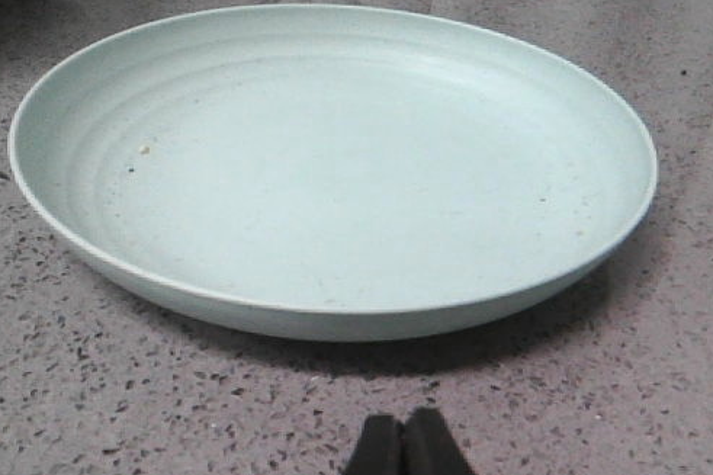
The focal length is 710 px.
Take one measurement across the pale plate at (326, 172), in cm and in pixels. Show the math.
Actual span ≈ 18.6 cm
Edges: (11, 158), (654, 187)
Span in pixels = √((654 − 11)² + (187 − 158)²) = 644 px
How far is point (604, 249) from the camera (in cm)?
18.8
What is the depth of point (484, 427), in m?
0.174
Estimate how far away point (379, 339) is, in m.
0.178
